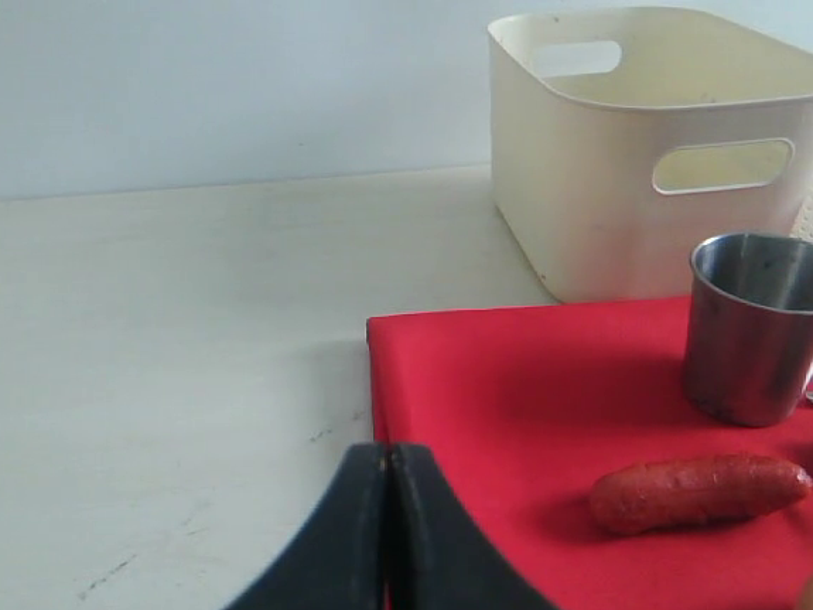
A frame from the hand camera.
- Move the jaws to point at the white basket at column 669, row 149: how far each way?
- 16.5 centimeters right, 1.5 centimeters up
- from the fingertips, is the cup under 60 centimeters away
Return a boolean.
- True
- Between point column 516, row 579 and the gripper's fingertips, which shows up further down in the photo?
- Point column 516, row 579
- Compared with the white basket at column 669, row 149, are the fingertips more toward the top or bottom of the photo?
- Bottom
